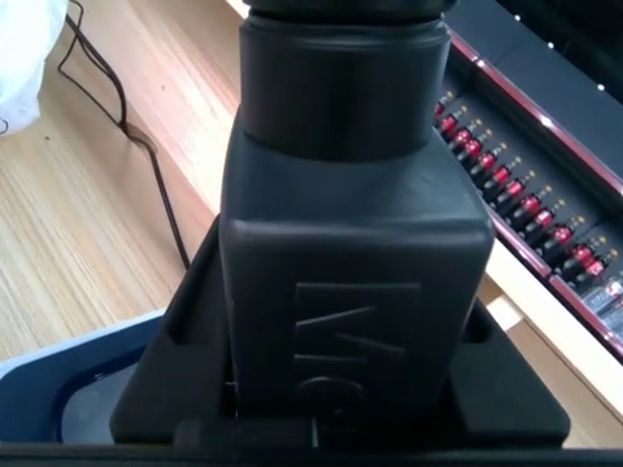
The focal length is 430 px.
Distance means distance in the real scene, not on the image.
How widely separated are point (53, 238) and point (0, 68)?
0.099 metres

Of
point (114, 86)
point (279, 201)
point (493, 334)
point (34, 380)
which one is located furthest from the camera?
point (114, 86)

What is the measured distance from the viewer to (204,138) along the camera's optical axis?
47.7 centimetres

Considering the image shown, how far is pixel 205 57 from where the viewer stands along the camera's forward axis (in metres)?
0.479

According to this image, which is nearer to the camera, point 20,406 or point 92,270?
point 20,406

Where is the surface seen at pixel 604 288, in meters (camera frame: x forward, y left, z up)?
(1.689, -1.112, -0.211)

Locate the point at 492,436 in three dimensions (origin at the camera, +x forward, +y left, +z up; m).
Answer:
(0.067, -0.028, -0.031)

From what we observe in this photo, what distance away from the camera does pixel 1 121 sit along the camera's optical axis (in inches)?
9.11

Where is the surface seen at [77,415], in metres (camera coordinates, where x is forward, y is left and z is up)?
(0.115, 0.066, -0.051)

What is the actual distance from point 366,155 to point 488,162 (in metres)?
2.022

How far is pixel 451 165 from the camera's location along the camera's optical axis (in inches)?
2.56

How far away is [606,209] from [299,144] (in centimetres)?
203.9

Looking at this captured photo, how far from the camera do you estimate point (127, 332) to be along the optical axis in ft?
0.471

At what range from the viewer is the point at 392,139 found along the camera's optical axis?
0.063 meters

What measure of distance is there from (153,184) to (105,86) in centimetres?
17.1

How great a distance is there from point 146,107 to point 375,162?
50.8 cm

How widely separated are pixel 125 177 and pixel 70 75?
164 mm

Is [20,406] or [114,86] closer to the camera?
[20,406]

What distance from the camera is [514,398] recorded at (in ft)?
0.238

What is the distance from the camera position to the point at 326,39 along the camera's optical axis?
0.056 meters

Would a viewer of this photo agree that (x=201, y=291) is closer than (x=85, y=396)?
Yes

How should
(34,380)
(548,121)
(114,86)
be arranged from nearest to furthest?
(34,380), (114,86), (548,121)

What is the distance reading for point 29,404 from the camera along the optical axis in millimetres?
106
